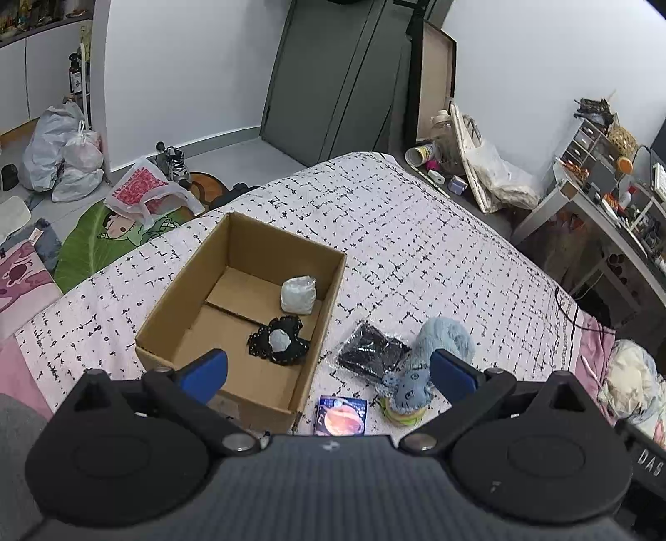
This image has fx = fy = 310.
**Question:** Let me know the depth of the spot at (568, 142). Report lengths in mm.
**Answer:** 679 mm from the camera.

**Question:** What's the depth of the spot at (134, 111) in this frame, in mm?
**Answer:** Looks like 919 mm.

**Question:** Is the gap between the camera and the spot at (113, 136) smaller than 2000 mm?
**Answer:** yes

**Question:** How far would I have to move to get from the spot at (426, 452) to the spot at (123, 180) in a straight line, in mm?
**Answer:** Looks like 1251 mm.

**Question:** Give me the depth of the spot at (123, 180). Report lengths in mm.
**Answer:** Somewhere near 931 mm.

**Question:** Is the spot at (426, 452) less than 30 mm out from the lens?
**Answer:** no

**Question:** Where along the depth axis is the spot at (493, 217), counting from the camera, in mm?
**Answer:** Its depth is about 793 mm.

